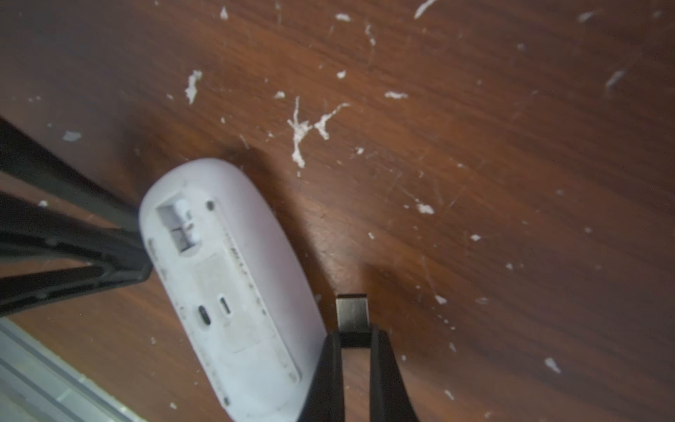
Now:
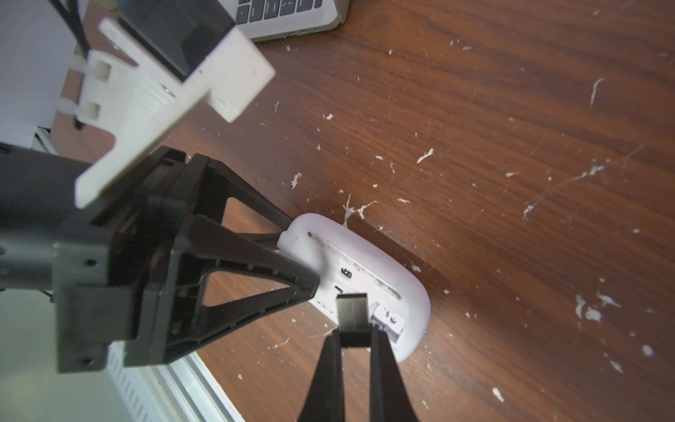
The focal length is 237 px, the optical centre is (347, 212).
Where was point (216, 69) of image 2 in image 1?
out of view
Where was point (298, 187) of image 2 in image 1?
[201, 100]
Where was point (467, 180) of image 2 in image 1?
[503, 41]
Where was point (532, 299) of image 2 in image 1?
[605, 226]
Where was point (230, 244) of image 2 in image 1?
moved
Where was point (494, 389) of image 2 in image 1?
[543, 360]
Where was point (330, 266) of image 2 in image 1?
moved
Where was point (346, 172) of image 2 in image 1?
[282, 60]
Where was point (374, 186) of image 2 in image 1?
[338, 78]
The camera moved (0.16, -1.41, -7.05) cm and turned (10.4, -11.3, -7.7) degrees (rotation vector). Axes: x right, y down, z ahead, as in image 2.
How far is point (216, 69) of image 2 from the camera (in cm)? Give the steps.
Same point in image 1: out of view, so can't triangulate
Estimated depth ≈ 9.5 cm
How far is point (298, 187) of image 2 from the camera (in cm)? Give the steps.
Same point in image 1: (201, 100)
Lens distortion: small, but non-square pixels can throw off triangulation
Estimated depth ≈ 20.3 cm
